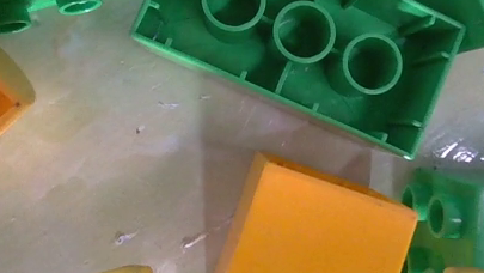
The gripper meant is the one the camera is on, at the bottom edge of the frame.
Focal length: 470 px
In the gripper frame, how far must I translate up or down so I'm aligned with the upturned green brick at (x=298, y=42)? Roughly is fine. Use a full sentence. The TCP, moving up or down in gripper coordinates to center on the upturned green brick at (x=298, y=42), needs to go 0.03 m up.
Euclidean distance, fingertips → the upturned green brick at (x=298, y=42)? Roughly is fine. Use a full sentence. Measured from the fingertips, the upturned green brick at (x=298, y=42) is 0.05 m away.
